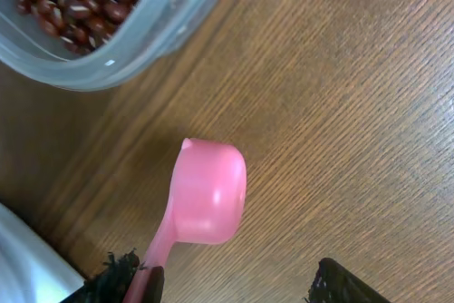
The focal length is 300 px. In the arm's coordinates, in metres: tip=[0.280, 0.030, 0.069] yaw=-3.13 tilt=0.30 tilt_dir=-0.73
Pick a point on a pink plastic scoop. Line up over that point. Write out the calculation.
Pink plastic scoop: at (200, 208)
Going straight down, the gripper lands at: (262, 192)
Offset right in the picture ~ -0.022 m
Offset up in the picture ~ 0.006 m, after correcting for the viewing angle (in raw pixels, the point is below the landing spot)
Picture right, in the arm's axes = (cos(yaw), sin(yaw)) = (cos(-3.13), sin(-3.13)) = (-1.000, -0.012)
Picture up, in the arm's axes = (-sin(yaw), cos(yaw)) = (0.012, -1.000)
Move = offset right * picture right + offset up * picture up = -0.022 * (-1.000, -0.012) + 0.006 * (0.012, -1.000) = (0.022, -0.006) m
Target = tip + move = (0.280, 0.030) + (0.022, -0.006) = (0.302, 0.024) m
Length of the move = sqrt(0.022**2 + (-0.006)**2) = 0.023 m
Already lined up (within 0.02 m)? 0.023 >= 0.02, so no
